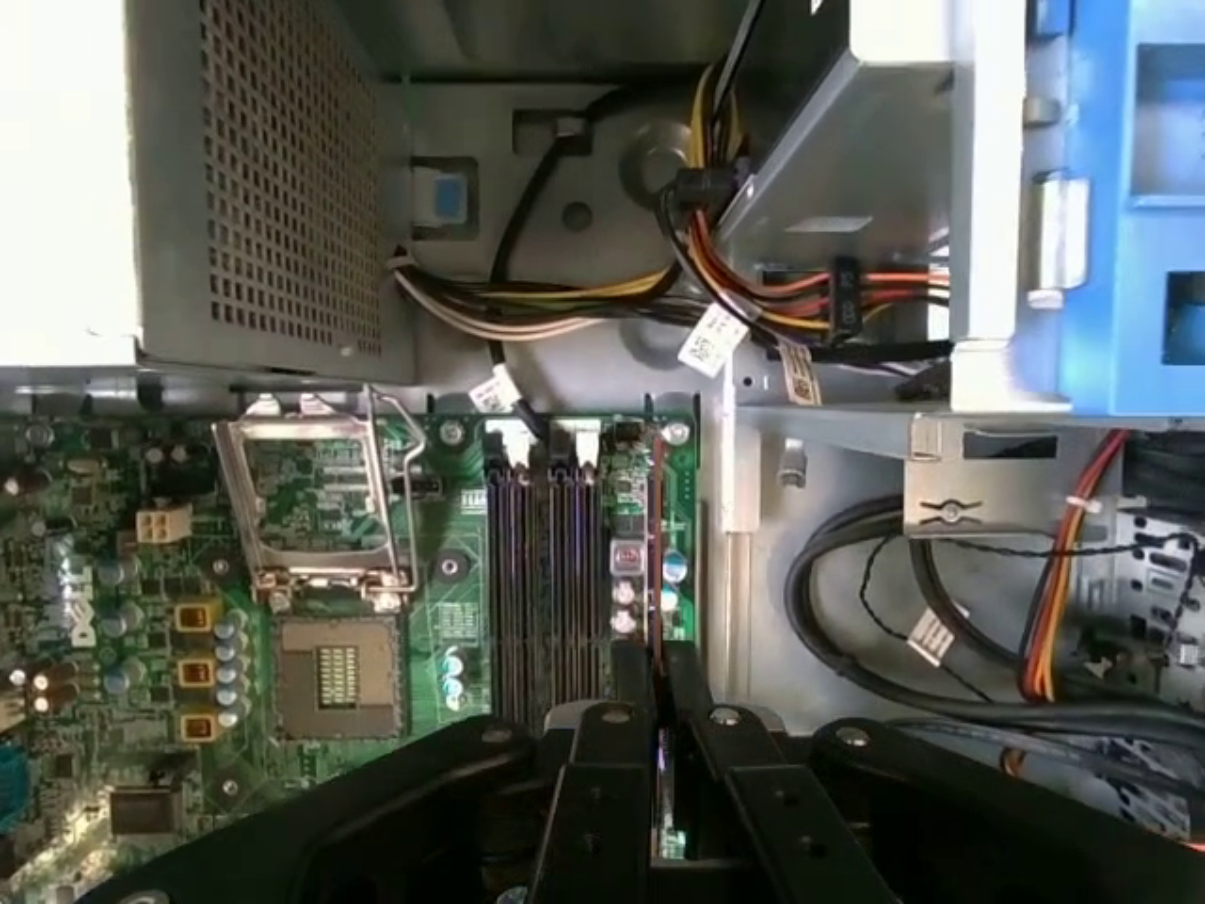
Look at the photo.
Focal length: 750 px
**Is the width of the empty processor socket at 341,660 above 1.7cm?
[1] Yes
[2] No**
1

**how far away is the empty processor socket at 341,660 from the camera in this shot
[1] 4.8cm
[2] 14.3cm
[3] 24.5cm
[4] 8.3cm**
3

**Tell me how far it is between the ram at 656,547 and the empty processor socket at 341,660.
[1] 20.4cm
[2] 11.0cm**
2

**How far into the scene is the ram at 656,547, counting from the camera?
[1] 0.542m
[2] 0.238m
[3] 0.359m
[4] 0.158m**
2

